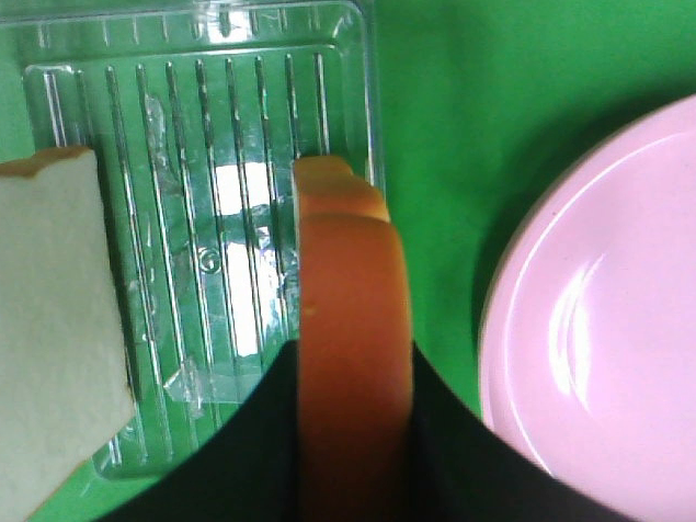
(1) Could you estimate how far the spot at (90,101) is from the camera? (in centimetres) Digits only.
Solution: 20.2
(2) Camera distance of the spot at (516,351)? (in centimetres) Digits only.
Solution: 21.9
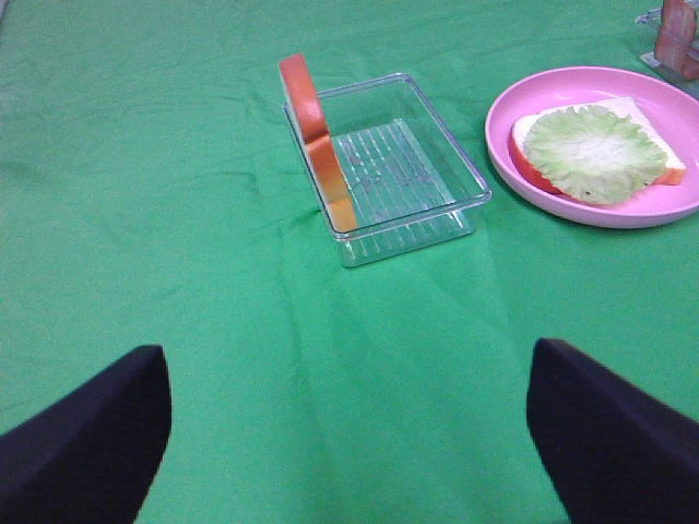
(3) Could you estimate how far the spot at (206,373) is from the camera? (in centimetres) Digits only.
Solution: 39.6
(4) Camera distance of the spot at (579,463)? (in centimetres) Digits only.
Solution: 9.9
